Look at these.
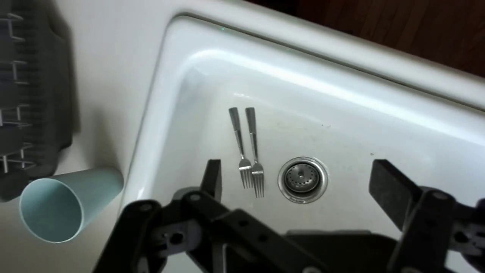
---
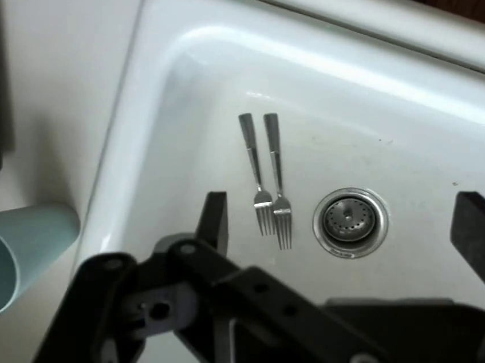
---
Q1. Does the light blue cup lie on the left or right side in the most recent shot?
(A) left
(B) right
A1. (A)

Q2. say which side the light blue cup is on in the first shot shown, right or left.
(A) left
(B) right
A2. (A)

